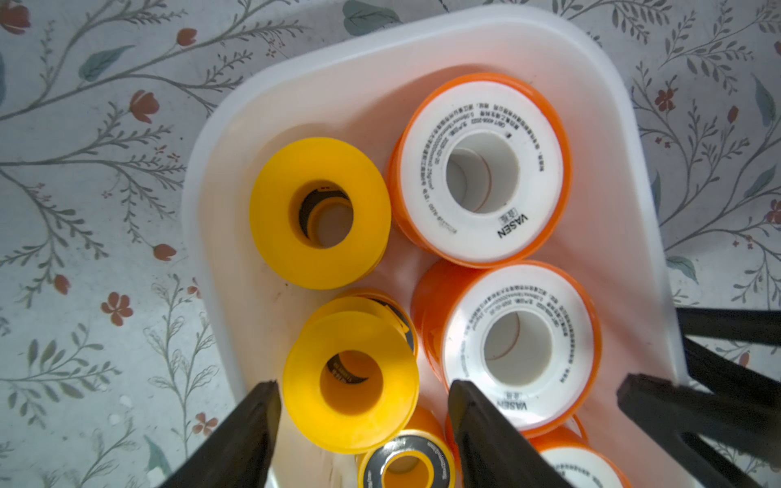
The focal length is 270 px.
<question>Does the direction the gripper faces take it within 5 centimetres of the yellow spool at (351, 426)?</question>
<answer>yes</answer>
